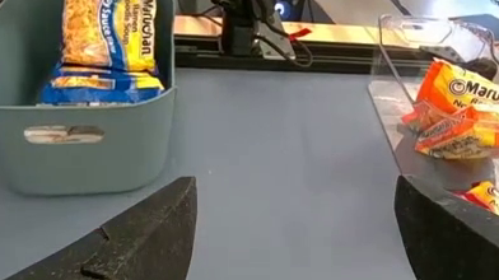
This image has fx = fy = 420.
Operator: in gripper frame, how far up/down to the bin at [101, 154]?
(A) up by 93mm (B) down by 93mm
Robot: (B) down by 93mm
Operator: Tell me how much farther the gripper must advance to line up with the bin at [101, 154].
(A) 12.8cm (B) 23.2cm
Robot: (B) 23.2cm
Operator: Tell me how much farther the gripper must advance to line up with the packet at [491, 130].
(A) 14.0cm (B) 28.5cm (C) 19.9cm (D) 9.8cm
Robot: (B) 28.5cm
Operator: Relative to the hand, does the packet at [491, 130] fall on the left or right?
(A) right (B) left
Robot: (A) right
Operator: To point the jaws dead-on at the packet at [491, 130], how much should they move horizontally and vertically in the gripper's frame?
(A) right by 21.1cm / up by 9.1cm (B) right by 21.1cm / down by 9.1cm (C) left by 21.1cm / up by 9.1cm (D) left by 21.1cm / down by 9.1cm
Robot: (B) right by 21.1cm / down by 9.1cm
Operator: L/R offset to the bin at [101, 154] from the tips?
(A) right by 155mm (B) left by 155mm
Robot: (B) left by 155mm
